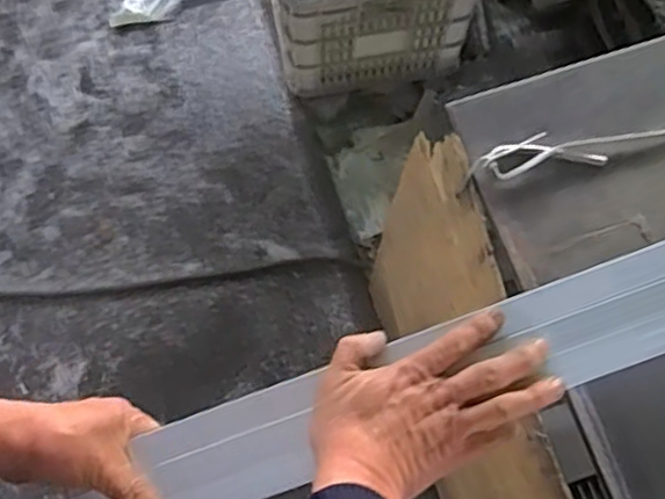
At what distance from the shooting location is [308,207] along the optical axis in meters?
1.553

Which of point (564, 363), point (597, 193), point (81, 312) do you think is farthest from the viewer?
point (81, 312)

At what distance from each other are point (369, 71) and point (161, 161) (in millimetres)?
446

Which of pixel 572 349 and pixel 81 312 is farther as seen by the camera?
pixel 81 312

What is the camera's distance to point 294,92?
1.588m

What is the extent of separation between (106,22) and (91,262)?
0.514m

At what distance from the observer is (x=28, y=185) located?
1.535 metres

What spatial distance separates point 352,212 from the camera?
1523mm

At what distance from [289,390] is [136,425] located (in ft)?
0.403

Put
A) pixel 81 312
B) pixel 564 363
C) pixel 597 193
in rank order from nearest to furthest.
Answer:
1. pixel 564 363
2. pixel 597 193
3. pixel 81 312

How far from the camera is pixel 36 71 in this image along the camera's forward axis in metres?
1.611

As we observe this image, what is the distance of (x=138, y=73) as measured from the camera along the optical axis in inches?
64.03

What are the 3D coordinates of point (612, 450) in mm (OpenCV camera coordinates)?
(225, 162, 619)

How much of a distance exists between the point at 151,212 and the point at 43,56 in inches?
16.06

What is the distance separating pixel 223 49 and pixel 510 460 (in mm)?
1152

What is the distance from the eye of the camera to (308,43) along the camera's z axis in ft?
4.669

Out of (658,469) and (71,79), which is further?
(71,79)

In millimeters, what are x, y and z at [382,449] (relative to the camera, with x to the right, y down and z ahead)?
(35, 139, 536)

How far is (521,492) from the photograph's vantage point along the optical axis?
735mm

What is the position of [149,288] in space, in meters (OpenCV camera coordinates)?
(-0.345, 0.074, 1.477)

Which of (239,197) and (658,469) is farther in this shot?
(239,197)

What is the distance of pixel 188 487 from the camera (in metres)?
0.585

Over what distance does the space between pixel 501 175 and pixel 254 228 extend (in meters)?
0.901
